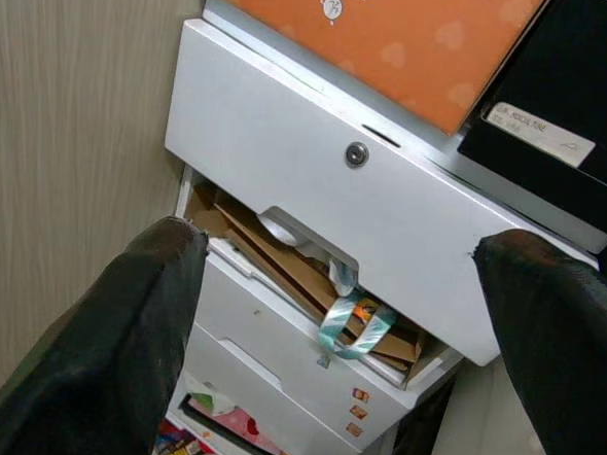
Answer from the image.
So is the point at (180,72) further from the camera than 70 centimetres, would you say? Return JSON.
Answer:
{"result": false}
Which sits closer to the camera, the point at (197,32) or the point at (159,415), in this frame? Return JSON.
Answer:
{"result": "point at (159,415)"}
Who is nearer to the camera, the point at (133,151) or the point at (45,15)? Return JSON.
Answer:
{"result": "point at (45,15)"}
